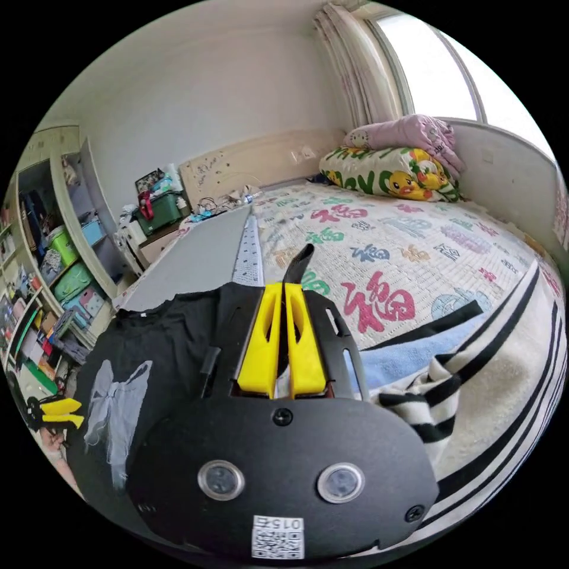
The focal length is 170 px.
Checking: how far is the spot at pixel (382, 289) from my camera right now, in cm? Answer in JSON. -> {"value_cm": 27.7}
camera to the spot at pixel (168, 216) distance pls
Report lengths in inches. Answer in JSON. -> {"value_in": 59.3}
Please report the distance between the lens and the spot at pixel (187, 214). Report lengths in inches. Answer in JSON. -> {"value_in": 66.3}
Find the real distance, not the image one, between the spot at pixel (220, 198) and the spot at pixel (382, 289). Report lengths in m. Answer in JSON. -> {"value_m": 1.704}
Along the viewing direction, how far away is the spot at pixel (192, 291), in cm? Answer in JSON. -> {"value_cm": 39.8}
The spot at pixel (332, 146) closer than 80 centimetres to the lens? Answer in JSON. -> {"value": false}
